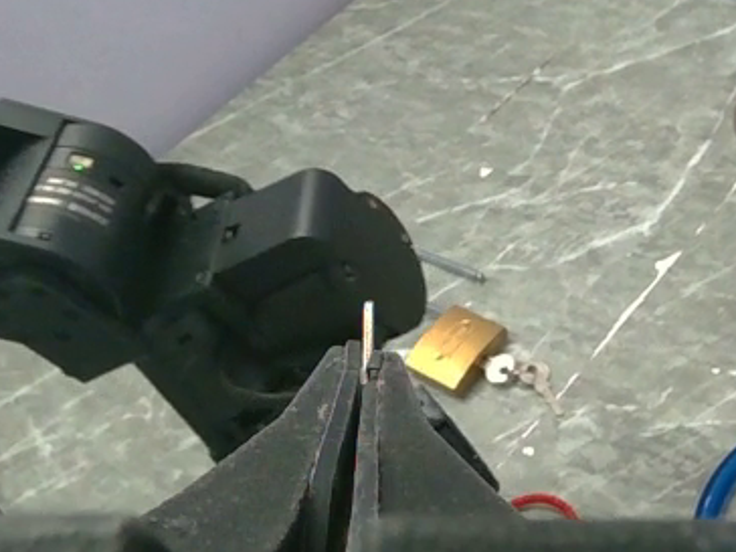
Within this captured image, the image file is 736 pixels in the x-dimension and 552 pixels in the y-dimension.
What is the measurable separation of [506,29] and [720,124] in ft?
0.830

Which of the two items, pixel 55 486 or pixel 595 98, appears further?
pixel 595 98

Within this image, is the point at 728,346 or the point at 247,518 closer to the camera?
the point at 247,518

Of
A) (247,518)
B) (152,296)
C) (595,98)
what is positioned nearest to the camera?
(247,518)

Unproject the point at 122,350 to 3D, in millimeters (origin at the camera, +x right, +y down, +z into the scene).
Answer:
(-86, 26, 310)

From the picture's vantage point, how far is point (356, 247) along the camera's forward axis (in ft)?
0.988

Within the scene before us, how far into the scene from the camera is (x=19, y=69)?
0.795 m

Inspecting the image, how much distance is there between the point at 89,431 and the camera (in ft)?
2.176

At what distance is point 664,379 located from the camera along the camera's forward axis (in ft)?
1.735

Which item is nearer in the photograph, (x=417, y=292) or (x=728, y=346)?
(x=417, y=292)

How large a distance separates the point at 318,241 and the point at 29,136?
0.110m

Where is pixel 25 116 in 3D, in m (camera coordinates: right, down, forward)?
(-0.122, -0.057, 0.314)

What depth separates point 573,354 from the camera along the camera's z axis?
561 millimetres

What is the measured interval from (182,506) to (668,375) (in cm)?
49.2

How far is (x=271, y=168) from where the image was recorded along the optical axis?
2.636ft

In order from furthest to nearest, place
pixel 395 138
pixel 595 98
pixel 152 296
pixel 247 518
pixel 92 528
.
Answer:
pixel 395 138 > pixel 595 98 > pixel 152 296 > pixel 247 518 > pixel 92 528

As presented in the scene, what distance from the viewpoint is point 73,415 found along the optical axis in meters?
0.681

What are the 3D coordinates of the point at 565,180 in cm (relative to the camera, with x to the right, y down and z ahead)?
(15.2, -7.3, 66.8)

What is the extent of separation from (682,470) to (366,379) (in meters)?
0.412

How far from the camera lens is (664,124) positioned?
0.673 meters

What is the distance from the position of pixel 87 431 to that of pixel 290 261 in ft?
1.405

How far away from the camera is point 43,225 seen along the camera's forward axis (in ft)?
0.941

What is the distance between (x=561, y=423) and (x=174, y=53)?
22.43 inches
